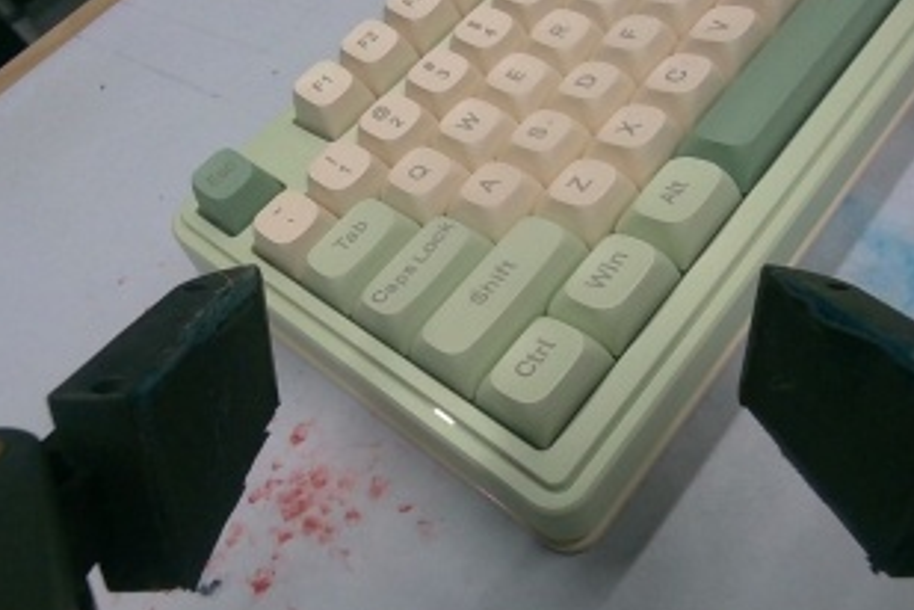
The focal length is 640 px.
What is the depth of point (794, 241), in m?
0.14
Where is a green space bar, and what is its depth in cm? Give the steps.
Position in the image: (749, 125)
Opposite edges: (761, 51), (821, 99)
Apparent size = √((821 - 761)² + (99 - 51)²) = 77 px
Actual size ≈ 1.7 cm
Depth = focal length × actual size / apparent size = 640 × 1.7 / 77 = 14.1 cm
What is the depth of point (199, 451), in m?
0.08
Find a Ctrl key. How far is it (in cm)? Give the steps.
Position in the image: (539, 383)
Opposite edges: (508, 424), (579, 332)
Apparent size = √((579 - 508)² + (424 - 332)²) = 116 px
Actual size ≈ 2.1 cm
Depth = focal length × actual size / apparent size = 640 × 2.1 / 116 = 11.6 cm
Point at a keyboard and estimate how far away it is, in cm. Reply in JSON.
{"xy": [525, 188], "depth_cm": 14.4}
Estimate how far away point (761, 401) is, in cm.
9.7
